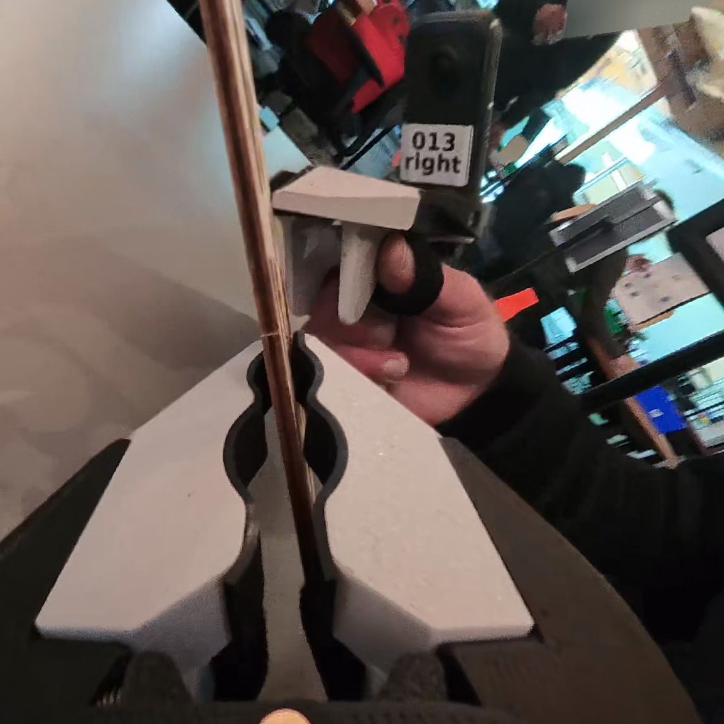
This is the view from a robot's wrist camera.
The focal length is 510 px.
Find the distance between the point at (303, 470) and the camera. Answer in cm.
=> The point at (303, 470) lies at roughly 11.7 cm from the camera.
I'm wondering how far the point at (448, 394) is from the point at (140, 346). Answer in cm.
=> Straight-line distance, the point at (140, 346) to the point at (448, 394): 17.4 cm.
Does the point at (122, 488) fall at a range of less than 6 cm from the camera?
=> Nope
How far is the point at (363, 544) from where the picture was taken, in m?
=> In camera coordinates, the point at (363, 544) has a depth of 0.073 m.
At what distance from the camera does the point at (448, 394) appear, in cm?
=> The point at (448, 394) appears at a camera distance of 30.2 cm.
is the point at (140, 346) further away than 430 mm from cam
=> Nope
